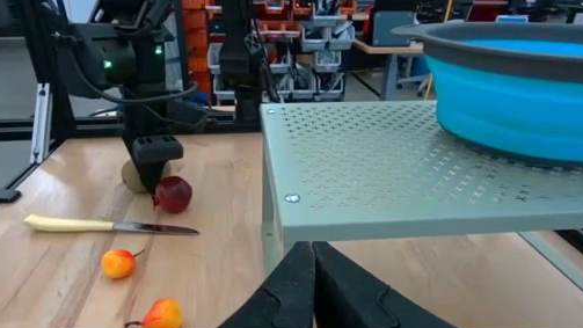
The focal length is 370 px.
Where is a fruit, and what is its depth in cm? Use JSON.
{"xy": [172, 197], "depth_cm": 48.0}
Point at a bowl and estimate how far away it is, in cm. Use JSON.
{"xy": [538, 81], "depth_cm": 22.2}
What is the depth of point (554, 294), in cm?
37.3
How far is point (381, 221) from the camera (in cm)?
21.2
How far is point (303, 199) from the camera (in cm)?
23.1
